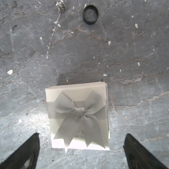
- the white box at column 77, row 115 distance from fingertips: 0.022 metres
